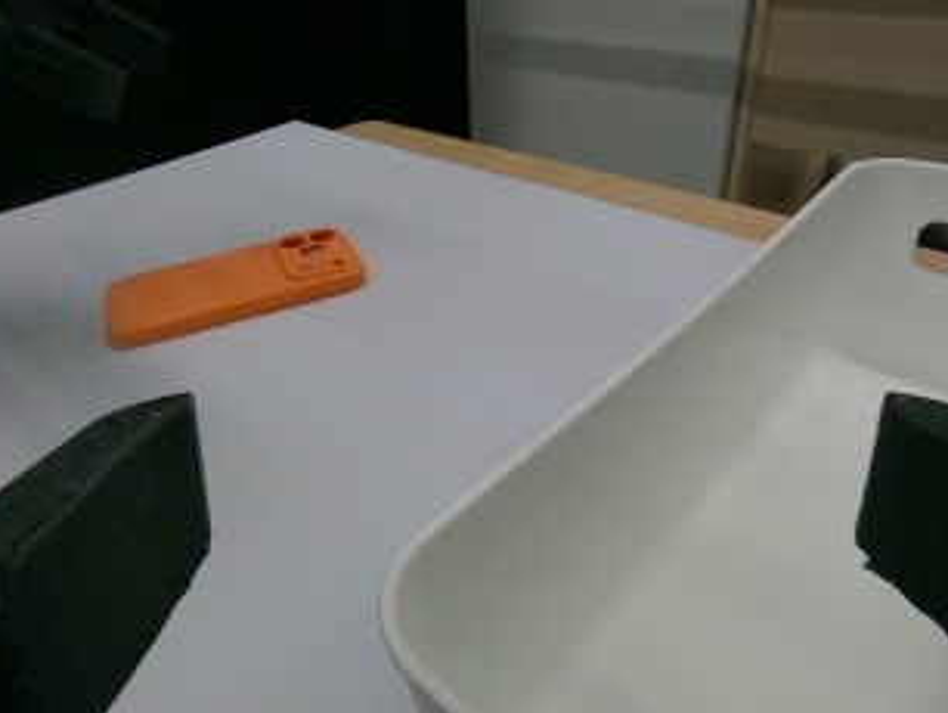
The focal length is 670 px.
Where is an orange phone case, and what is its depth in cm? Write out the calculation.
Pixel: (193, 296)
Edges: (105, 318), (354, 254)
Apparent size = sqrt((354 - 105)^2 + (318 - 254)^2) = 257 px
Actual size: about 14.4 cm
Depth = focal length * actual size / apparent size = 670 * 14.4 / 257 = 37.5 cm
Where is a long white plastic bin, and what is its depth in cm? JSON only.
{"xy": [636, 599], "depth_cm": 21.7}
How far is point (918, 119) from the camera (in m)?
1.183
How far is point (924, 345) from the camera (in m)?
0.285
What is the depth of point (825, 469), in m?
0.258
